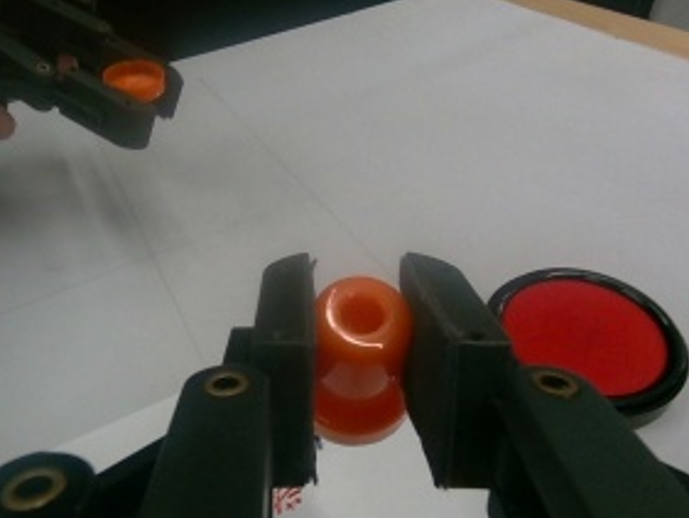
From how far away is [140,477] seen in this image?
0.202 ft

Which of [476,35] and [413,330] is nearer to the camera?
[413,330]

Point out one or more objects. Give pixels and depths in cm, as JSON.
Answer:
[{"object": "white paper sheet", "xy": [369, 516], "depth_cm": 16.6}, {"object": "orange stamp", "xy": [359, 354], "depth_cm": 9.0}]

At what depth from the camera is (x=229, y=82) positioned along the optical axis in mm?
417

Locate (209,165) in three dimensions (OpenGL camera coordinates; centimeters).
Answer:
(-8.4, 5.8, -32.8)

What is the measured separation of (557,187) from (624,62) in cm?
17.4

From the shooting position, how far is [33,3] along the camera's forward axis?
0.769 feet

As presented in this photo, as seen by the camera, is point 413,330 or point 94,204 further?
point 94,204

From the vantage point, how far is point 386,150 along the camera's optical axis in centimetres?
32.8

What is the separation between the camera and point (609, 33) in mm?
479

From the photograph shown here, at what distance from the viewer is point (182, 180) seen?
1.042 ft

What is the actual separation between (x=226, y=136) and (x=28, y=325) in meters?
0.18

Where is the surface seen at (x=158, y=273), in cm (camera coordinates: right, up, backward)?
(-9.2, -0.7, -25.6)

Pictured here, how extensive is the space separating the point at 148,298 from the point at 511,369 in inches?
8.12

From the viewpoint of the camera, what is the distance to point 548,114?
1.147 ft

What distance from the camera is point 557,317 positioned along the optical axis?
207mm

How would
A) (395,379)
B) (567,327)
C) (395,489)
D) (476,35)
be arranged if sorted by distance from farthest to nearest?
(476,35)
(567,327)
(395,489)
(395,379)

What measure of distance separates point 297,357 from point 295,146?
28.0cm
